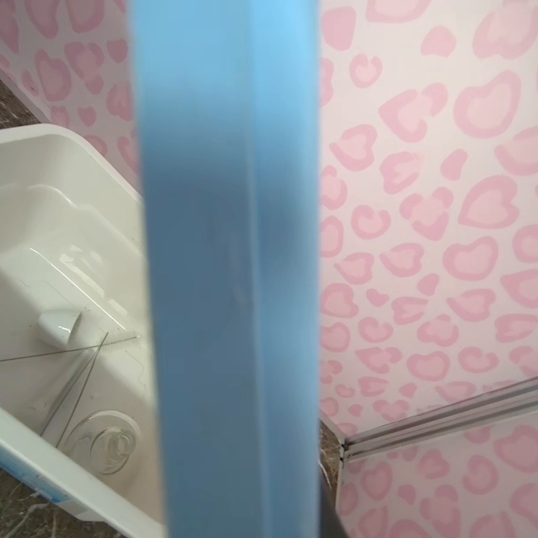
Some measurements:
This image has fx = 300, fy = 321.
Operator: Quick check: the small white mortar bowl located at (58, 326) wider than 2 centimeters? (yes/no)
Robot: Yes
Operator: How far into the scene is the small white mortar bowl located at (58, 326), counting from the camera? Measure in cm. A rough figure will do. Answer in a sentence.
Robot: The depth is 34 centimeters.
